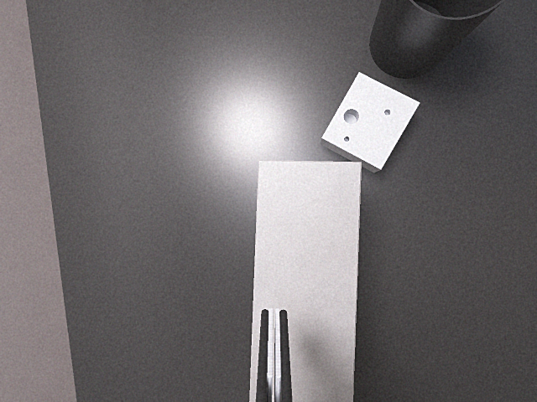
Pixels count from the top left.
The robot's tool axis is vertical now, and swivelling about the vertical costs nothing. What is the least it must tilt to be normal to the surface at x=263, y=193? 1 degree.
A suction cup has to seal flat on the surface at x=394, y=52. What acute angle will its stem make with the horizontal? 2 degrees.
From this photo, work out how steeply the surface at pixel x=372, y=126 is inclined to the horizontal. 0 degrees.
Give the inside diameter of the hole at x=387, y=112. 5 millimetres.
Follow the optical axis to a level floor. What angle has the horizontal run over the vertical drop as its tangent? 7 degrees.
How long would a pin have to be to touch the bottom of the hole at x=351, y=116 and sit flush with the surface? 15 millimetres.
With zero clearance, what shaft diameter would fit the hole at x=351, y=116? 12 millimetres.
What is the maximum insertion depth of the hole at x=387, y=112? 7 millimetres.
